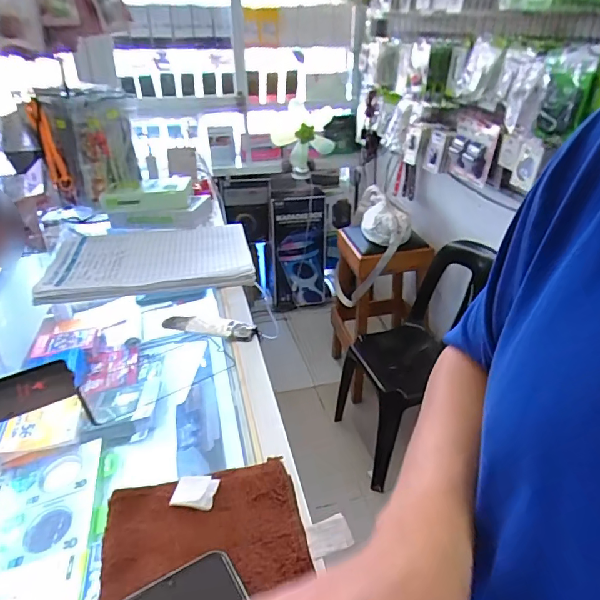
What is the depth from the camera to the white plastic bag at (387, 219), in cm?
183.5
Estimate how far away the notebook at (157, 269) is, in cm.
71.6
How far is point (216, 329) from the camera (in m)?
0.553
